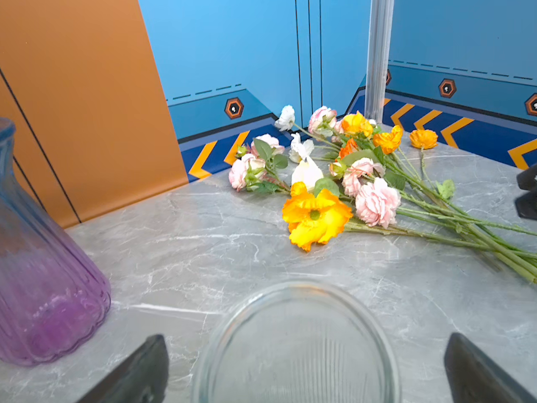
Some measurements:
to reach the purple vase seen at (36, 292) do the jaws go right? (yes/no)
no

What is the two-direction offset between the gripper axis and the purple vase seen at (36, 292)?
26.2 cm to the left, 12.3 cm down

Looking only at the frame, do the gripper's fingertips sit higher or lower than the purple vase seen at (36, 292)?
lower

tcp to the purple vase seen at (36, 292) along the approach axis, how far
14.8 cm

